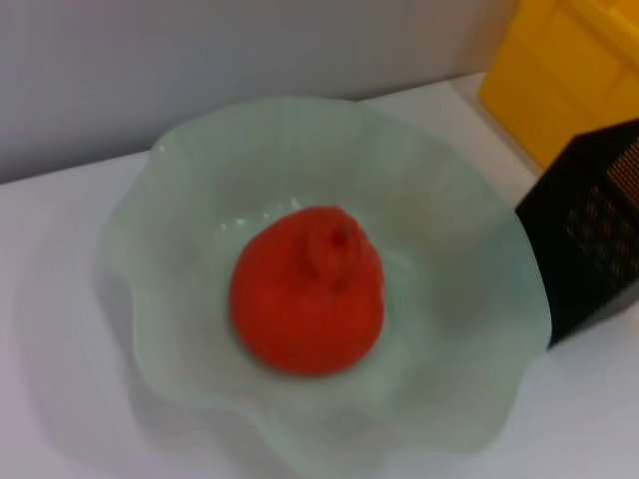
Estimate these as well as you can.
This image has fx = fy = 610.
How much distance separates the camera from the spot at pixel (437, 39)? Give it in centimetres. Approx. 44.0 cm
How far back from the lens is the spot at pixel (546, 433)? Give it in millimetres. Approx. 331 mm
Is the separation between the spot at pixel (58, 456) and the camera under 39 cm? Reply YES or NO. YES
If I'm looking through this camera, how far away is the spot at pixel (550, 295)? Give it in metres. Approx. 0.343 m
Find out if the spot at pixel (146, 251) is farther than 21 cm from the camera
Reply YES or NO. YES
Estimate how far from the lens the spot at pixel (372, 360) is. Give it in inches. Approx. 13.0 in
